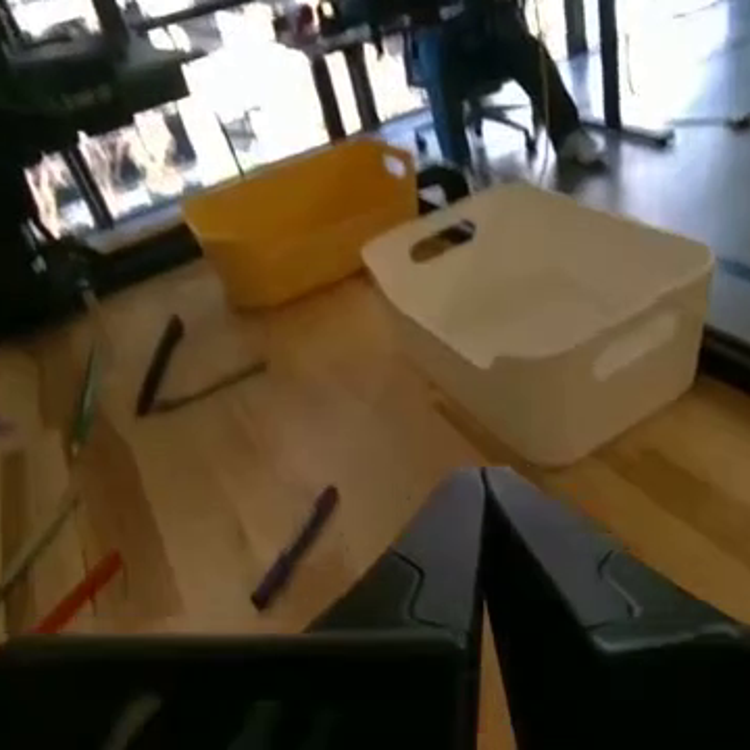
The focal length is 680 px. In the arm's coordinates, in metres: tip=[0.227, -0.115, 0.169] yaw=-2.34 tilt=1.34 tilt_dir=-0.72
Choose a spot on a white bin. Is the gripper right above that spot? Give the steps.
White bin: pixel (551, 311)
Going straight down, the gripper lands: below the image
Offset right in the image: about 0.049 m
Offset up in the image: about 0.348 m
Image right, in the arm's axes = (cos(yaw), sin(yaw)) = (cos(-2.34), sin(-2.34)) = (-0.696, -0.718)
Image up, in the arm's axes = (-sin(yaw), cos(yaw)) = (0.718, -0.696)
Move = offset right * image right + offset up * image up = 0.049 * (-0.696, -0.718) + 0.348 * (0.718, -0.696) = (0.216, -0.277) m
Goal = tip + move = (0.227, -0.115) + (0.216, -0.277) = (0.443, -0.392) m
Length of the move = sqrt(0.216^2 + (-0.277)^2) = 0.351 m
Lined up (within 0.02 m)? 0.351 >= 0.02, so no
